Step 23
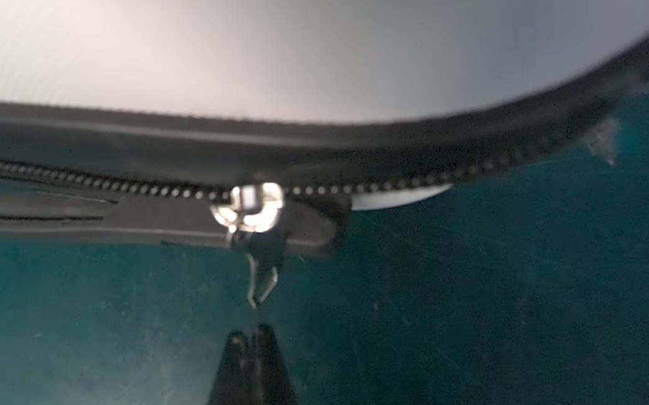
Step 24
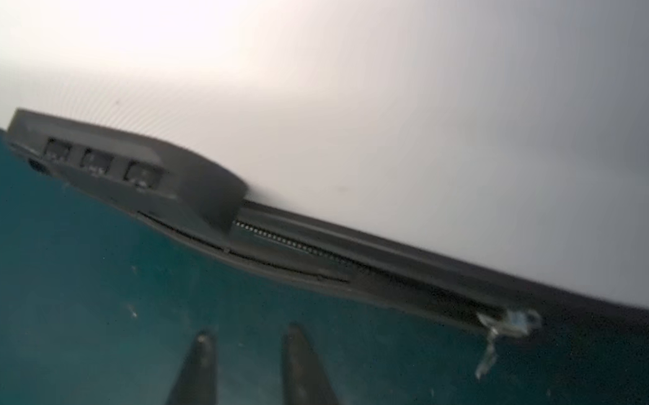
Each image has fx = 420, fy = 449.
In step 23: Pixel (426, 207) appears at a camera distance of 16.9 cm.
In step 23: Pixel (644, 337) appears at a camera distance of 16.0 cm.
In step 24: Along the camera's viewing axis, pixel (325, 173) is 9.1 cm out.
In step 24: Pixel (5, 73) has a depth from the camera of 9.8 cm.
